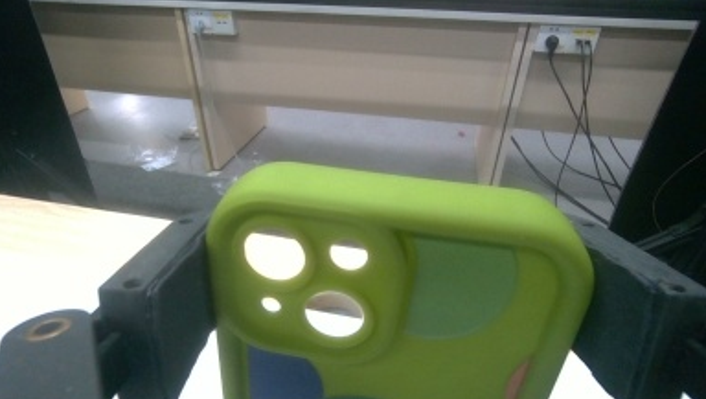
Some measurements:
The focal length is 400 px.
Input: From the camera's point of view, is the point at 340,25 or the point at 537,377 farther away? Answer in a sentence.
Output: The point at 340,25 is further.
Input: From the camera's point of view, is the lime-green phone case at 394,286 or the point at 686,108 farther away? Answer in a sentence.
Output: The point at 686,108 is further.
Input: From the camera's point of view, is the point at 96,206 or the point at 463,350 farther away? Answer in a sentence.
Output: The point at 96,206 is further.
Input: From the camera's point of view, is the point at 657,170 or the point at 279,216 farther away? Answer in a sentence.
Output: The point at 657,170 is further.
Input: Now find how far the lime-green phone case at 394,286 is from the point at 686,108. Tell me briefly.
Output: Around 1.206 metres, point to point.
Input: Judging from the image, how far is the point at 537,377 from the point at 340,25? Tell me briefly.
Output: Straight line: 1.421 metres.
